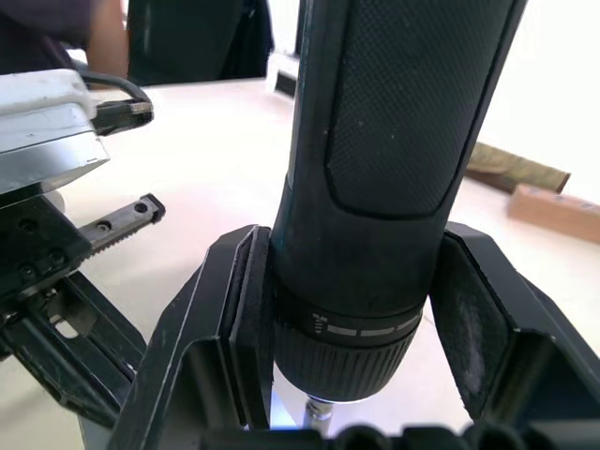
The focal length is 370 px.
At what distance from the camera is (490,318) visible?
0.063 metres

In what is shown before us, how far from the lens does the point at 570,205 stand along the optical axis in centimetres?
39.2

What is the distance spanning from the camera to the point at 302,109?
6.5 centimetres

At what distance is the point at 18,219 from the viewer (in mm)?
132

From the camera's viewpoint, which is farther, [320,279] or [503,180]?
[503,180]

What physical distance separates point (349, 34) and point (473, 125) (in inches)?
1.07

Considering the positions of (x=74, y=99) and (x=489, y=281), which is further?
(x=74, y=99)

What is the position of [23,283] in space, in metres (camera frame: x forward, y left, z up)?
(0.127, 0.098, -0.021)

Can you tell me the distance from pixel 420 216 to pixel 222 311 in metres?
0.040

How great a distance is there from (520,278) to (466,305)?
0.011 metres

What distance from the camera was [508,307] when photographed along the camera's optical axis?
0.199ft

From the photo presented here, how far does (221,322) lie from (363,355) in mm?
37

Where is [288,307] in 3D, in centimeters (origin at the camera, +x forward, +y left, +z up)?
(8.2, 0.3, -1.9)

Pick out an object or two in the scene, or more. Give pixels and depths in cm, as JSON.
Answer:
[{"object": "electric screwdriver", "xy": [395, 141], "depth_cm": 6.2}]

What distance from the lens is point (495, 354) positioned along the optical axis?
0.061 meters

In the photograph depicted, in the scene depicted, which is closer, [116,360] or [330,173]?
[330,173]

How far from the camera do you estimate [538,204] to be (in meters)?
0.402

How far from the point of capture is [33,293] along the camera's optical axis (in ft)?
0.437
